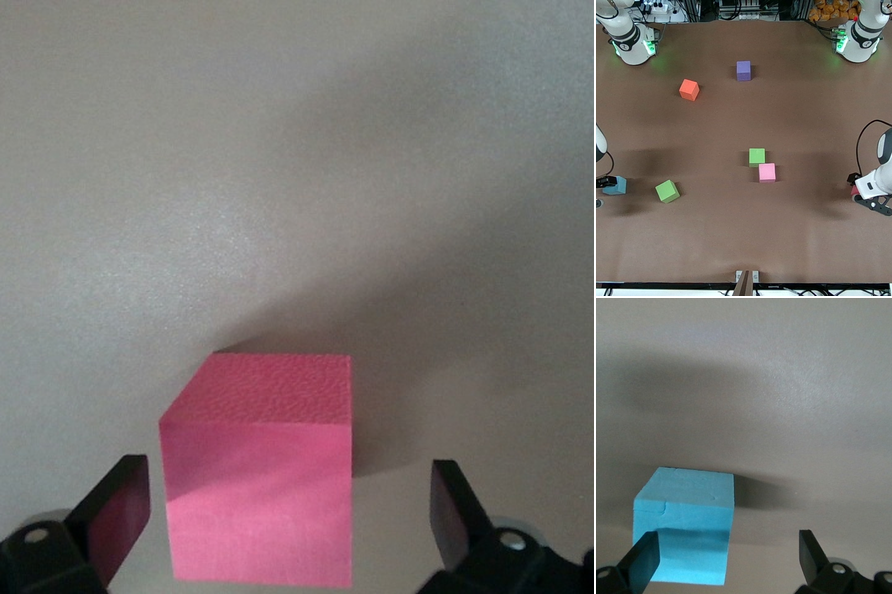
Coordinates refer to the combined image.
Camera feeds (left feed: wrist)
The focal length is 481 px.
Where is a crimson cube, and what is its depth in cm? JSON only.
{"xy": [261, 483], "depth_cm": 15.0}
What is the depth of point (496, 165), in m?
0.18
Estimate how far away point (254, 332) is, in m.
0.20
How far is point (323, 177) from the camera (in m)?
0.19
